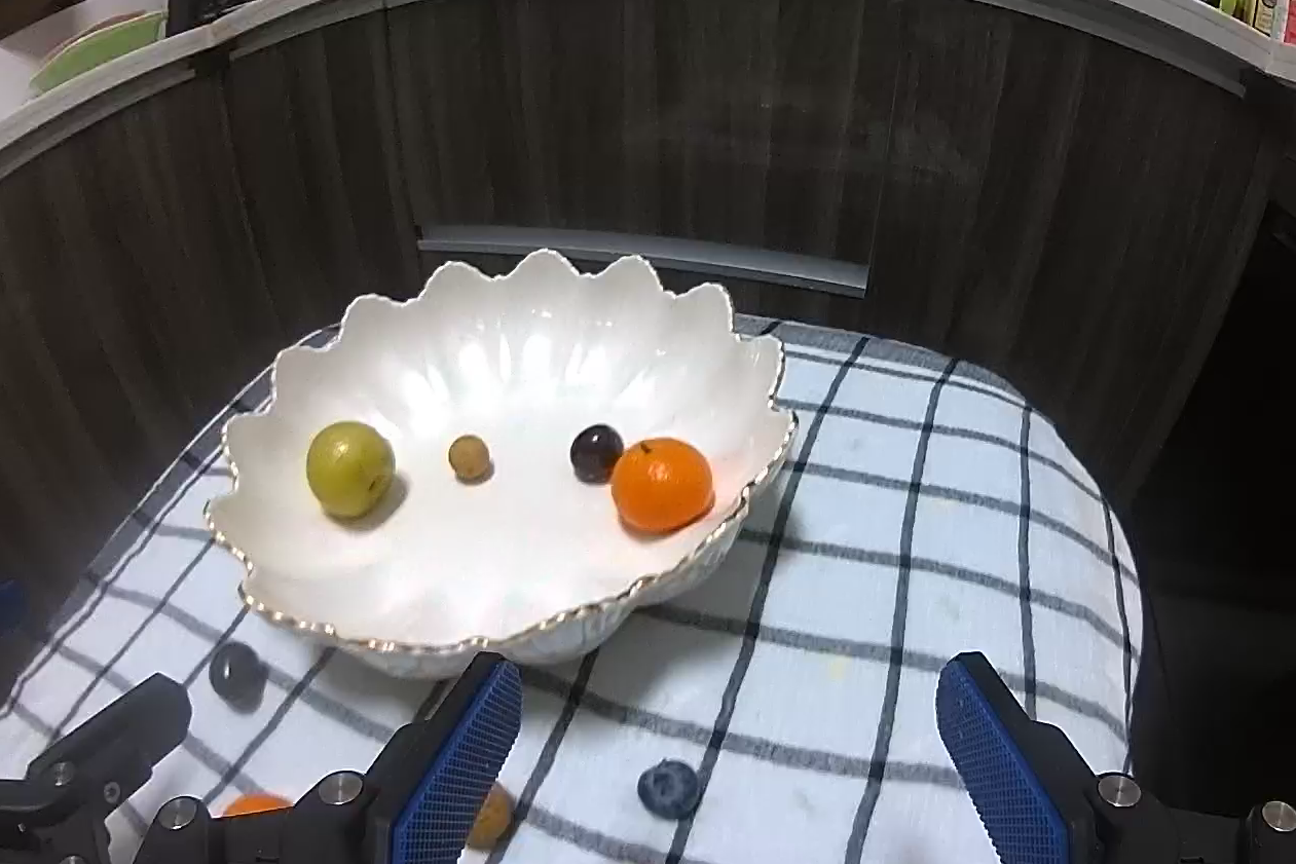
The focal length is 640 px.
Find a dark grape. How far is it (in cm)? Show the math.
Position in the image: (597, 452)
Opposite edges: (580, 481), (608, 426)
Size in pixels = √((608 − 580)² + (481 − 426)²) = 62 px
Real size ≈ 3.2 cm
Depth = focal length × real size ÷ size in pixels = 640 × 3.2 ÷ 62 = 33.0 cm
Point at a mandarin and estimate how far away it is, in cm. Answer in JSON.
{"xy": [662, 483], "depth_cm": 27.4}
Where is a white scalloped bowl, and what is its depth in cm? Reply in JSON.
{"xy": [330, 586], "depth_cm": 24.9}
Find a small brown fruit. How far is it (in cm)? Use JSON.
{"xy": [470, 457], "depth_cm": 30.5}
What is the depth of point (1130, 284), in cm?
56.1
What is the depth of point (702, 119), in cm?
57.1
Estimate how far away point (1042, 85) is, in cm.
45.8
